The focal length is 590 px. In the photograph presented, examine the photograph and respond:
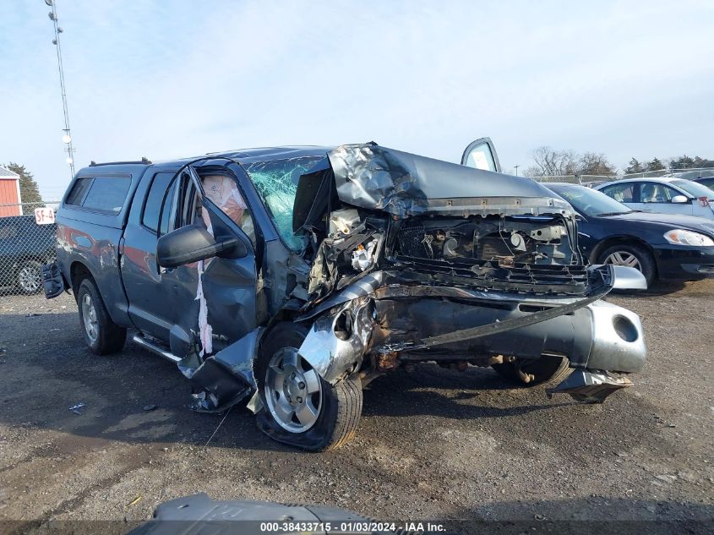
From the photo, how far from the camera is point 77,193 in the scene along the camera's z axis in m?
6.70

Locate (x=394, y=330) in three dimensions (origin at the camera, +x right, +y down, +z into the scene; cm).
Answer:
(23, 39, 367)

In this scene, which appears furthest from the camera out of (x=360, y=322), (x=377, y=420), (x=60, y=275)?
(x=60, y=275)

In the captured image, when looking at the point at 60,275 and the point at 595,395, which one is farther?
the point at 60,275

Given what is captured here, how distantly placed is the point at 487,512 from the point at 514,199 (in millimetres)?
1938

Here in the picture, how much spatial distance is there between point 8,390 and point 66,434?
1.50 meters

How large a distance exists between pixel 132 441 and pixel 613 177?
22161mm

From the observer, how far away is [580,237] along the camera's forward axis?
867cm

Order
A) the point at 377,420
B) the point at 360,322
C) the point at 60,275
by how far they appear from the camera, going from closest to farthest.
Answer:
the point at 360,322 < the point at 377,420 < the point at 60,275

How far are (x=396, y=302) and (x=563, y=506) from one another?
1441 millimetres

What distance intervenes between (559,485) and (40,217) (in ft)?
35.0

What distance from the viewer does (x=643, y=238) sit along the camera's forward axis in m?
8.21

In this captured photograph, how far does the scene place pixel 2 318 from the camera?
8.95 metres

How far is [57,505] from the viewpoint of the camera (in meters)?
3.29

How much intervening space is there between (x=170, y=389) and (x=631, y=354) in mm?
3679

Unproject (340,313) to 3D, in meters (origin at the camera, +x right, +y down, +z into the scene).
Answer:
(-0.09, 0.27, 3.47)

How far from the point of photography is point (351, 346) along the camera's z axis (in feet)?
11.4

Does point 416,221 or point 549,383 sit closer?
point 416,221

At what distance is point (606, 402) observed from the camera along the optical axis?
4465 millimetres

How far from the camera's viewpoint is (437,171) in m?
3.79

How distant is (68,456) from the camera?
3914 millimetres

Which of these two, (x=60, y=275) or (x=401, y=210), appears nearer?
(x=401, y=210)

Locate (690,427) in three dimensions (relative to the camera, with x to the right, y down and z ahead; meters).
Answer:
(2.25, 1.08, 4.00)
